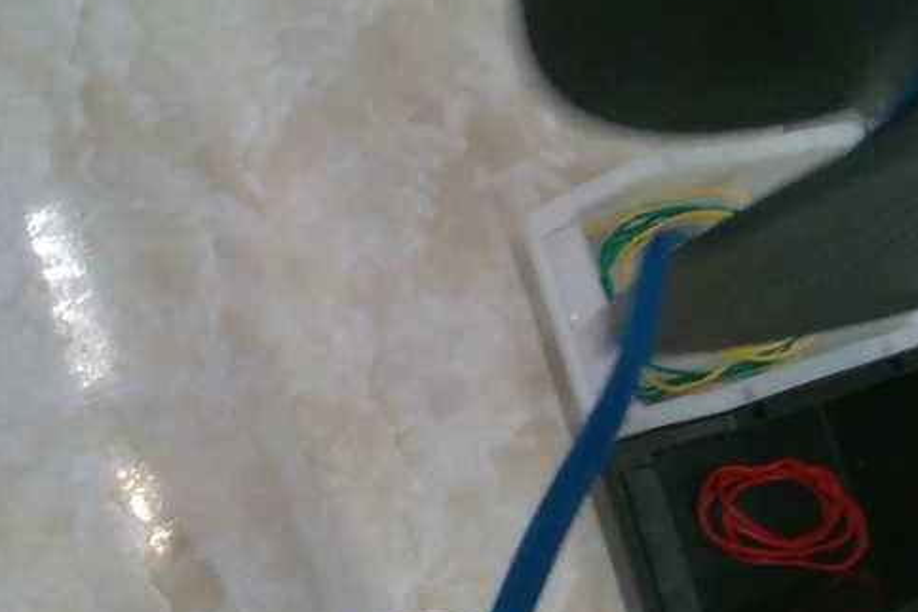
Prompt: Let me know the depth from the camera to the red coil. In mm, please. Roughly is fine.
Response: About 395 mm.

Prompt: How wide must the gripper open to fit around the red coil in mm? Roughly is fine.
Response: About 61 mm.

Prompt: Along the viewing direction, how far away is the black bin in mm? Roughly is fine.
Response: About 410 mm.

